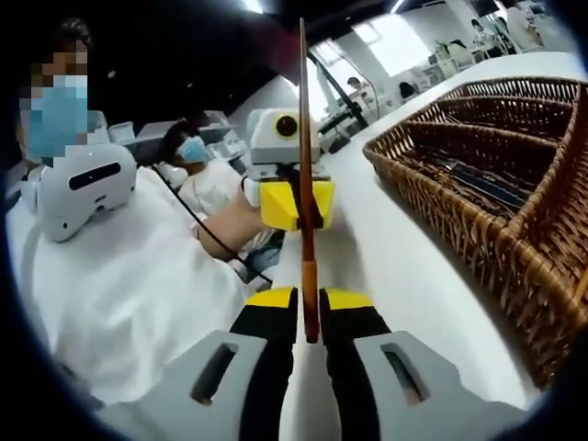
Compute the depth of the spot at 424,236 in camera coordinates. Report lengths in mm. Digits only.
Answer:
137
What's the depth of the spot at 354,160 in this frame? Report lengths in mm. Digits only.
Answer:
449
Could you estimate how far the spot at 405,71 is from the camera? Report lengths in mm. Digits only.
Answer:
3172
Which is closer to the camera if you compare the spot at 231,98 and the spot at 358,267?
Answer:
spot at 358,267
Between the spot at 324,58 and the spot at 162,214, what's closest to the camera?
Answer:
spot at 162,214
